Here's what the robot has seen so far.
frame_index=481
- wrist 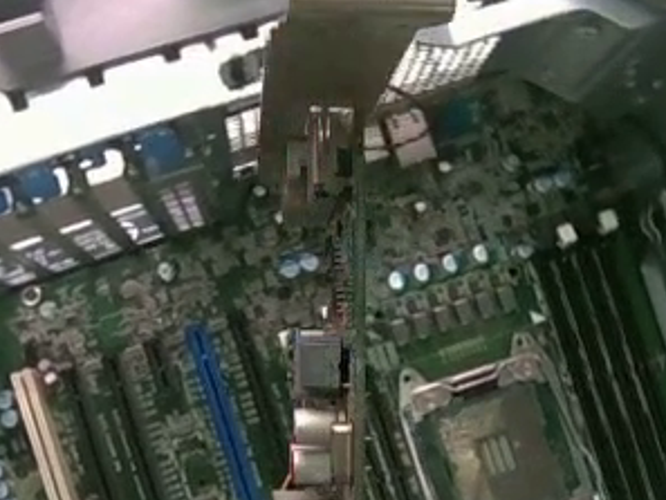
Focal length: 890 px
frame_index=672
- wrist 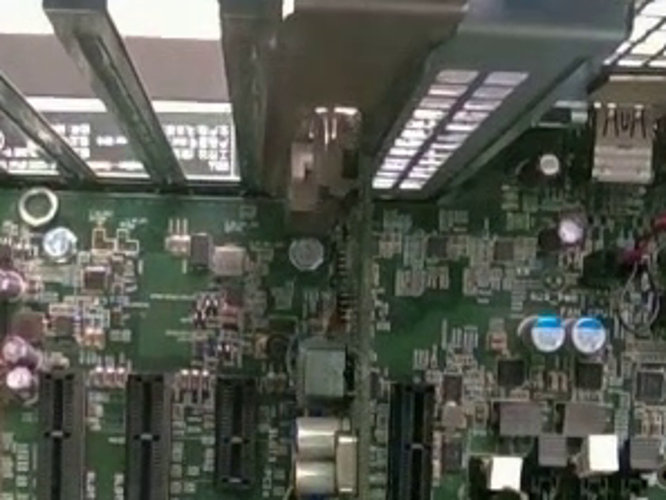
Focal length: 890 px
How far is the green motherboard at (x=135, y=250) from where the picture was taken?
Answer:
20.9 centimeters
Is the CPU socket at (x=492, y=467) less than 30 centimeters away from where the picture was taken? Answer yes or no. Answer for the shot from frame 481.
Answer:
no
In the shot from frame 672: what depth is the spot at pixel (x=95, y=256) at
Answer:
20.8 centimeters
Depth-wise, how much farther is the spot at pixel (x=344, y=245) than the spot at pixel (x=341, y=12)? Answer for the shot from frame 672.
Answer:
10.6 centimeters
